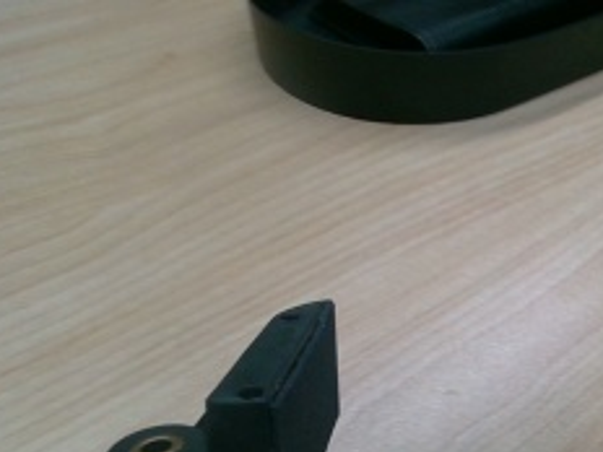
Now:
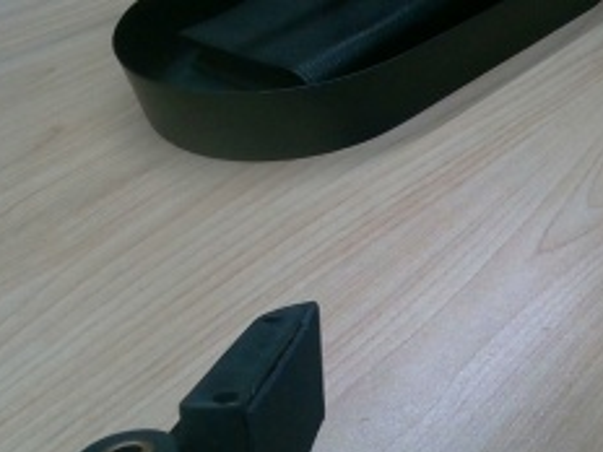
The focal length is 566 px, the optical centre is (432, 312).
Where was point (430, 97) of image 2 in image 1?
[545, 86]
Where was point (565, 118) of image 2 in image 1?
out of view
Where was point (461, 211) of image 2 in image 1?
[565, 205]
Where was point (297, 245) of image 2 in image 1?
[398, 209]
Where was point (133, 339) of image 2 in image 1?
[229, 272]
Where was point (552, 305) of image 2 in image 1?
out of view
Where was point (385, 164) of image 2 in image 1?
[493, 146]
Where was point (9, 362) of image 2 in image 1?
[107, 272]
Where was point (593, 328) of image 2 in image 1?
out of view
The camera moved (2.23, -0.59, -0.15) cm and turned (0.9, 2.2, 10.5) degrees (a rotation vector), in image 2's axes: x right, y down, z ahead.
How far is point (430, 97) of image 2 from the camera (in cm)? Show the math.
Same point in image 1: (545, 86)
Lens distortion: small
Without the rotation = (545, 86) rotated by (-0.9, -2.2, -10.5) degrees = (480, 83)
Disparity in x = 480 - 430 = 50 px
Pixels from centre = 480 - 432 = 48 px
Depth = (focal length * move right - pixels from centre * move ahead) / disparity = (566 * 2.23 - 48 * (-0.15)) / 50 = (1262.18 - (-7.2)) / 50 = 1269.38 / 50 = 25.4 cm
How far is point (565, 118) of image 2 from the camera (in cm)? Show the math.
Same point in image 1: out of view, so can't triangulate
Estimated depth ≈ 24.5 cm
